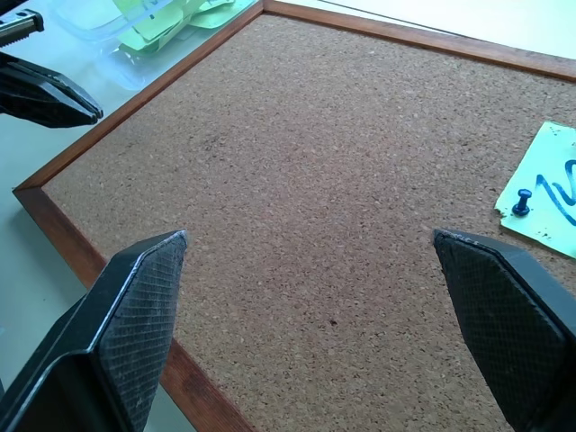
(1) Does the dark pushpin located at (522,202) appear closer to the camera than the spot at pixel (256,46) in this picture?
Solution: yes
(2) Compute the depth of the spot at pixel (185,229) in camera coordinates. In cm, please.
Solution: 21.7 centimetres
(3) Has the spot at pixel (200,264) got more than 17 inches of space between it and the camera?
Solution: no
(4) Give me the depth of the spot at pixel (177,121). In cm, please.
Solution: 28.1 centimetres
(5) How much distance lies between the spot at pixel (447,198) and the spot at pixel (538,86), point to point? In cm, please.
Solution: 10.4 centimetres
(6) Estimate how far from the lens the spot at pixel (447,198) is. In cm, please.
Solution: 18.7 centimetres
